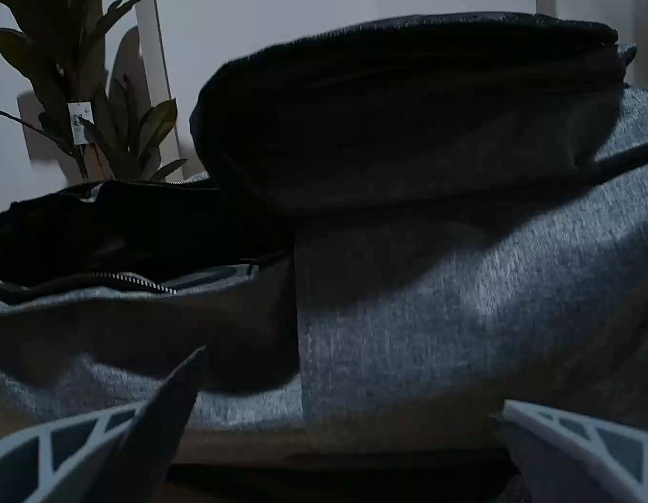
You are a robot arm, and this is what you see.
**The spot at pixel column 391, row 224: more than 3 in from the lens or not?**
Yes.

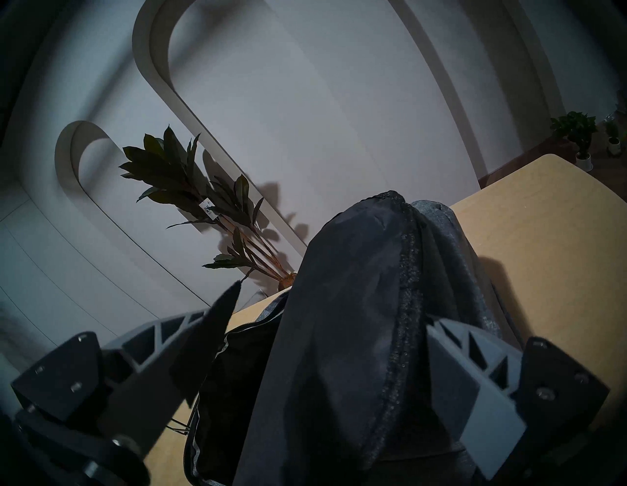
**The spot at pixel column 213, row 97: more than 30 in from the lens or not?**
Yes.

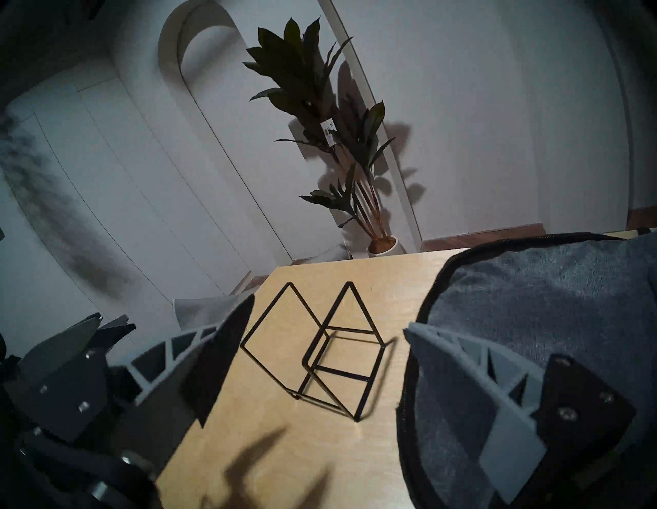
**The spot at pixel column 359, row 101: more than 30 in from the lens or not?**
Yes.

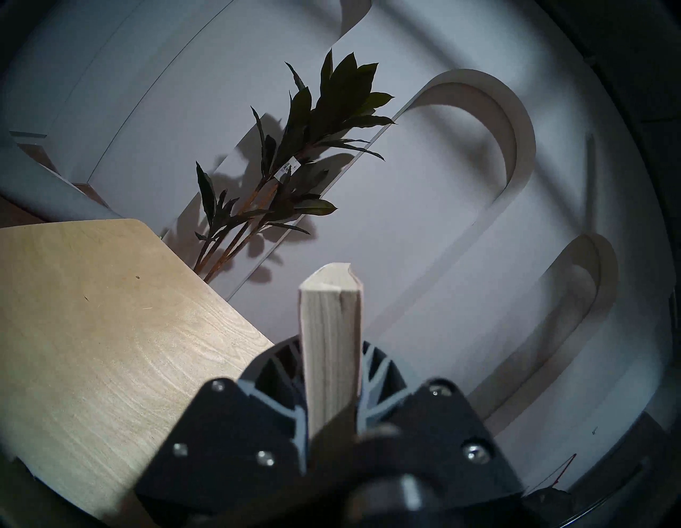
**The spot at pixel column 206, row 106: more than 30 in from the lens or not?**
Yes.

